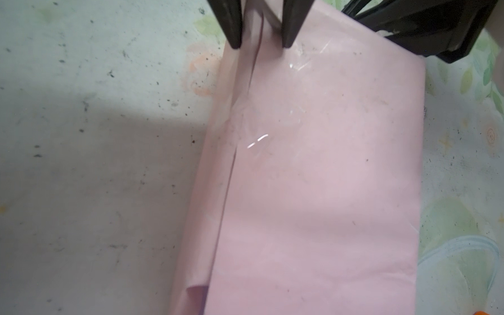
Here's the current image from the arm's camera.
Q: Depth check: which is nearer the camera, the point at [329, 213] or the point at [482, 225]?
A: The point at [329, 213]
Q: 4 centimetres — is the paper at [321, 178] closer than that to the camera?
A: Nope
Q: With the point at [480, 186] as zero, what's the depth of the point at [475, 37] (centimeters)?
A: -15.1 centimetres
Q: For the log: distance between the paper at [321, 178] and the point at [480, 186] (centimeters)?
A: 37.6 centimetres
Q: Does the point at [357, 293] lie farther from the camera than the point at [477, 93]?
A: Nope
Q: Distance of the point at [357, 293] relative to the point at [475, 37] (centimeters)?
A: 19.5 centimetres
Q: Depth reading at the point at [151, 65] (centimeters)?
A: 14.3 centimetres
